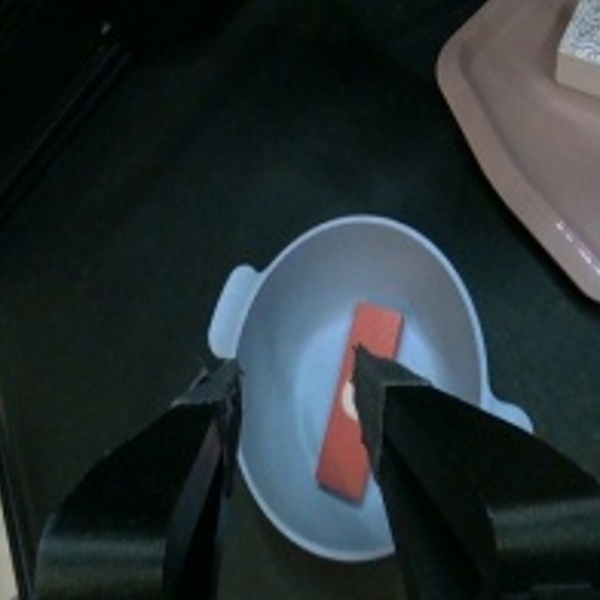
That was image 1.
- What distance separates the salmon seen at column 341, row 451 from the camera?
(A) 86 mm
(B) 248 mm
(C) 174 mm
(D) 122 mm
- B
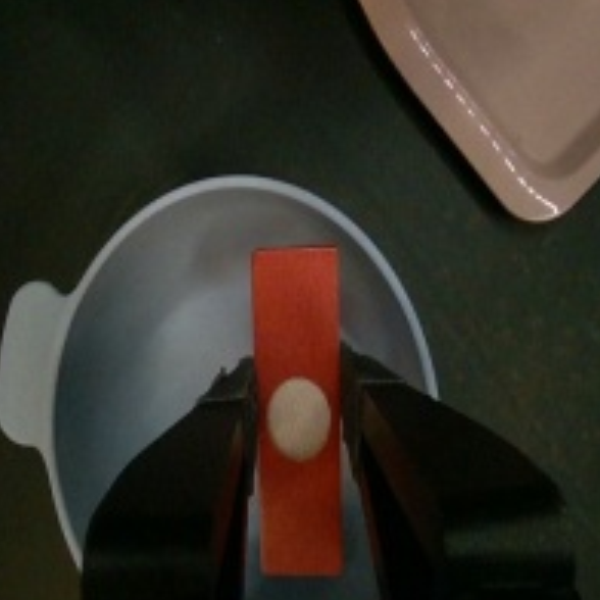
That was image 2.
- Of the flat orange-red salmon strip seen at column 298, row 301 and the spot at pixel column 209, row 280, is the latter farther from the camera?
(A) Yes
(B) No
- A
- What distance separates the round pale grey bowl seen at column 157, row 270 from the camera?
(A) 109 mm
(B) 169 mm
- B
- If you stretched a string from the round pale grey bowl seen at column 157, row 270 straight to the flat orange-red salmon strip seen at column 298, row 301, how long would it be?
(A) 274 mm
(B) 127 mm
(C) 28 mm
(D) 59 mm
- D
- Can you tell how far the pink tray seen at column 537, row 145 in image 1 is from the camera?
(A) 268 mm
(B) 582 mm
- A
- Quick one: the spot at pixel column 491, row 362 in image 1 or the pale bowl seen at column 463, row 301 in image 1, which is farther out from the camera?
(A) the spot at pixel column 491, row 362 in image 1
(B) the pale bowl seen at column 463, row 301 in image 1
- A
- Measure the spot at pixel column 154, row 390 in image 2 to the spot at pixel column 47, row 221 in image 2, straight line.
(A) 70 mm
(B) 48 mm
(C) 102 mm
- A
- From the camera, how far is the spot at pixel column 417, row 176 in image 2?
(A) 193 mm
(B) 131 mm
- A
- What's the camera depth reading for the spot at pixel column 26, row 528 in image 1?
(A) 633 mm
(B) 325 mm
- B
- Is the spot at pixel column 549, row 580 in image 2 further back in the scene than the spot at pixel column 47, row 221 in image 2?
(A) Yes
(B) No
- B
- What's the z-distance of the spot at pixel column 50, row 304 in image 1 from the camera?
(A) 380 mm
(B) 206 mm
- A
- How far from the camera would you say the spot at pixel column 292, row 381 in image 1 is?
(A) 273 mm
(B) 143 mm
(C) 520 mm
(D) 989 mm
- A
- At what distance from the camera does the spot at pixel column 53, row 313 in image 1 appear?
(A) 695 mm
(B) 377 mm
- B
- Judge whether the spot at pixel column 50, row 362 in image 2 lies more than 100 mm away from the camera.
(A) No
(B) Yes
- B
